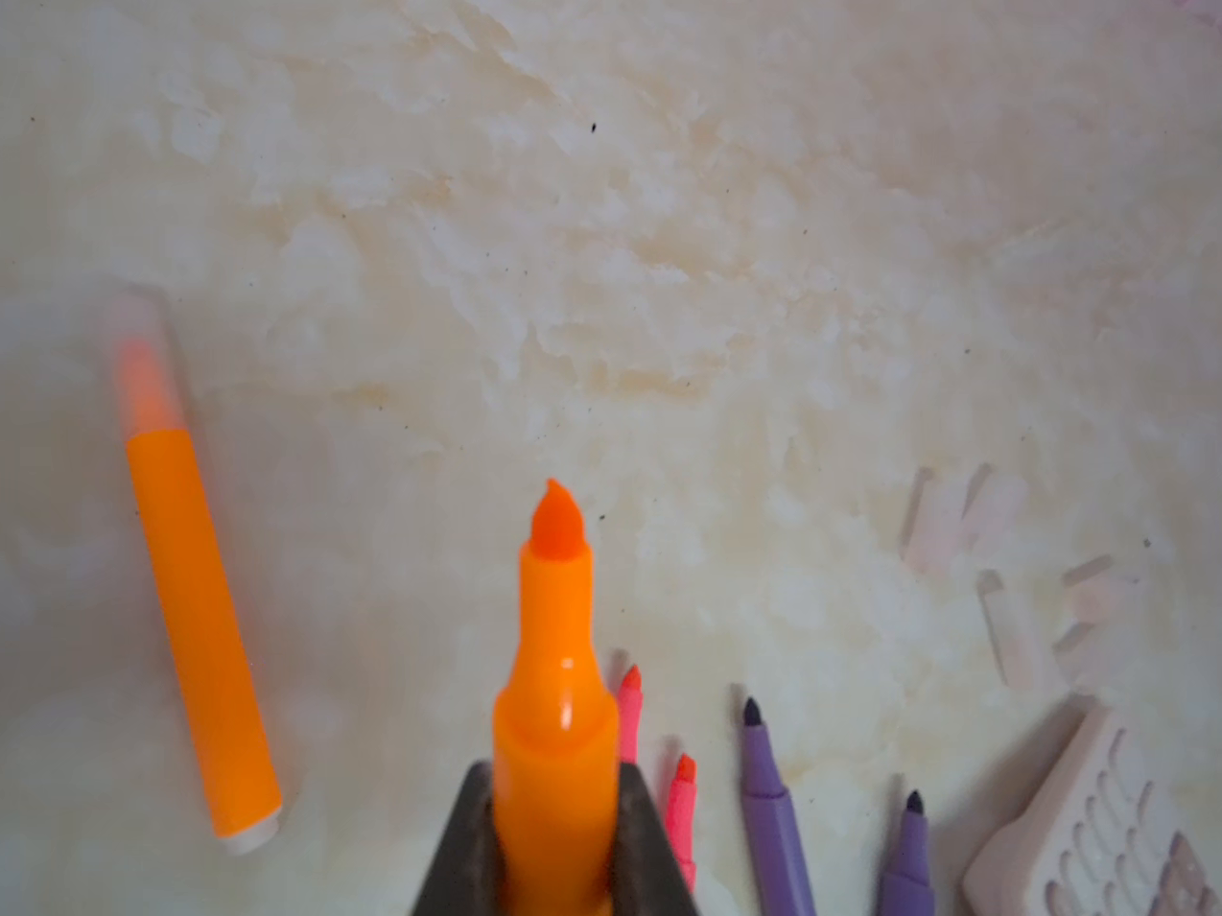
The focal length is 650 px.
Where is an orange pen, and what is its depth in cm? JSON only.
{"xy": [556, 711], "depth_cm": 8.2}
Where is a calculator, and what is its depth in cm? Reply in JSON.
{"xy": [1100, 910], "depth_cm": 22.3}
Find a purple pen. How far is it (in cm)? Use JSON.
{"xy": [787, 903], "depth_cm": 19.6}
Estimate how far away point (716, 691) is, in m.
0.217
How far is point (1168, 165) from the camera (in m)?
0.415
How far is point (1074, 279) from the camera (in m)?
0.348
